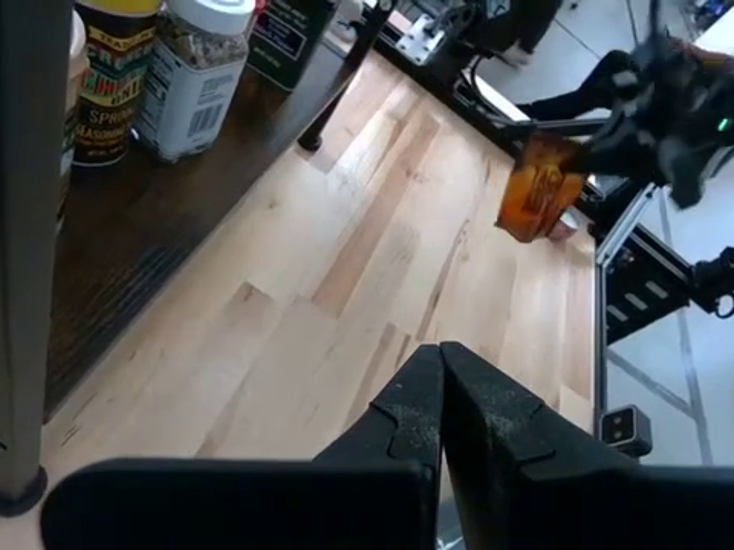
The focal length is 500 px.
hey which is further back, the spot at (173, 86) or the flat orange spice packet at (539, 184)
The flat orange spice packet at (539, 184) is farther.

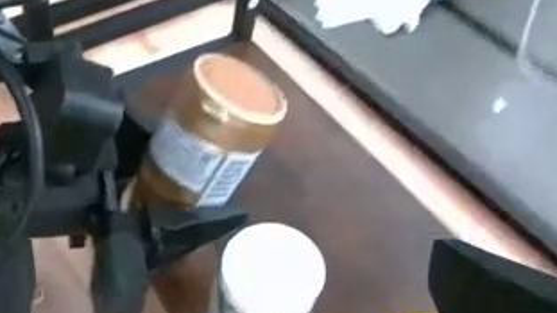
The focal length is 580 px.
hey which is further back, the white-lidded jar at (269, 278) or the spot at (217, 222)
The spot at (217, 222) is farther.

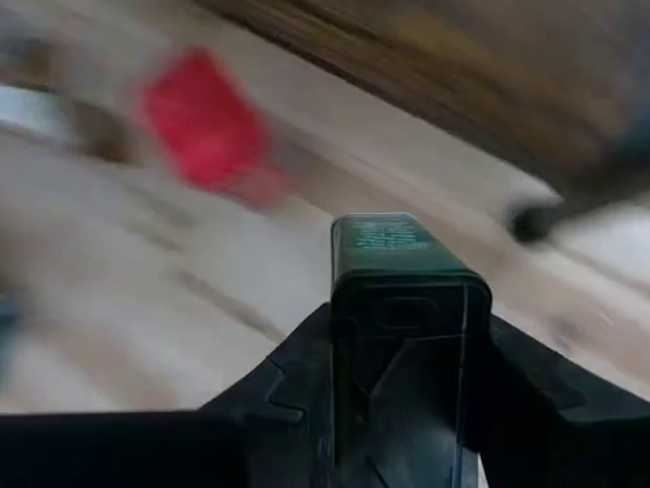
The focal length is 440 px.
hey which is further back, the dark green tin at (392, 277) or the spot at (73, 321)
The spot at (73, 321) is farther.

